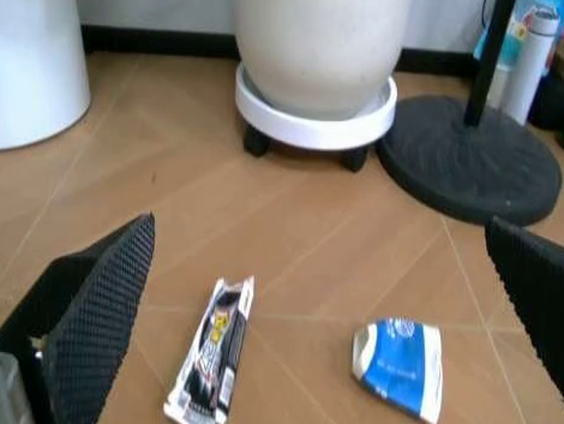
camera range to the spot at pixel (x=179, y=82): 115 cm
the spot at pixel (x=498, y=41) depth: 82 cm
closest between the spot at pixel (x=306, y=251) and the spot at pixel (x=480, y=96): the spot at pixel (x=306, y=251)
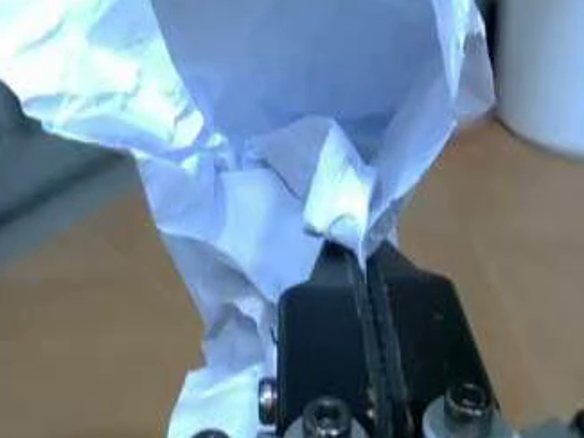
camera range to the spot at pixel (x=33, y=142): 106 cm
the spot at pixel (x=530, y=11) depth: 110 cm
closest between the spot at pixel (x=81, y=401) and the spot at pixel (x=18, y=307): the spot at pixel (x=81, y=401)
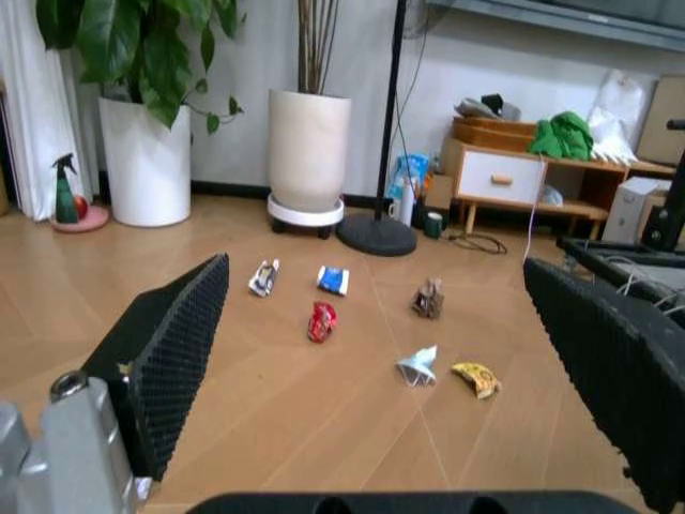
camera range to the spot at pixel (x=354, y=127): 208 cm
the spot at pixel (x=397, y=48) depth: 156 cm
closest between the spot at pixel (x=138, y=159) and the spot at pixel (x=482, y=76): the spot at pixel (x=138, y=159)
